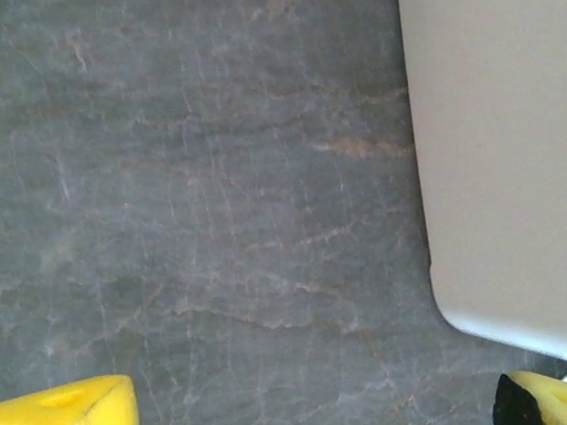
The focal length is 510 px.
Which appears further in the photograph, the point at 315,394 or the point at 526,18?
the point at 315,394

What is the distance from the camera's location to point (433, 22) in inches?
10.54

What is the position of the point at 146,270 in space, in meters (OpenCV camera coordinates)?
(-0.068, 0.029, 0.256)

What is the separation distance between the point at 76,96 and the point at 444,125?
0.621 feet

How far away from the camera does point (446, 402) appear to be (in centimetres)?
28.7

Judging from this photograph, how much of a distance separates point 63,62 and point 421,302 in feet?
0.762

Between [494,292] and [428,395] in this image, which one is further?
[428,395]

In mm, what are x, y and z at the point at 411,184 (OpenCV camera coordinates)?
(76, -17, 300)

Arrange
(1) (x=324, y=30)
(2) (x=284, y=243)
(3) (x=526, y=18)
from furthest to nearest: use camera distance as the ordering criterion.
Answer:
1. (1) (x=324, y=30)
2. (2) (x=284, y=243)
3. (3) (x=526, y=18)

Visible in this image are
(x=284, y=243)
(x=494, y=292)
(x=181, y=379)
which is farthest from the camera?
(x=284, y=243)

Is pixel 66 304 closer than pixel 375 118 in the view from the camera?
Yes

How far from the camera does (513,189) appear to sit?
0.697ft

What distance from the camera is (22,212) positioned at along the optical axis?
246mm

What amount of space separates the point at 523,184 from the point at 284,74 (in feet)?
0.477

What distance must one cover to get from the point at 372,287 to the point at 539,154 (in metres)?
0.122

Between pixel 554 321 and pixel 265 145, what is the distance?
165 mm

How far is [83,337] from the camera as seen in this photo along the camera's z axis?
24.5cm

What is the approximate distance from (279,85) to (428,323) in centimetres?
16.1

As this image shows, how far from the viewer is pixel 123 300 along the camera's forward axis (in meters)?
0.252

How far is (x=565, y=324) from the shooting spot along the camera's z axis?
0.191 m

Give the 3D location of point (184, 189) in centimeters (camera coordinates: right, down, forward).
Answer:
(-5.1, -1.2, 26.6)

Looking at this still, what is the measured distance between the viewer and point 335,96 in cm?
29.5

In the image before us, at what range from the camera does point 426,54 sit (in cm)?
27.7
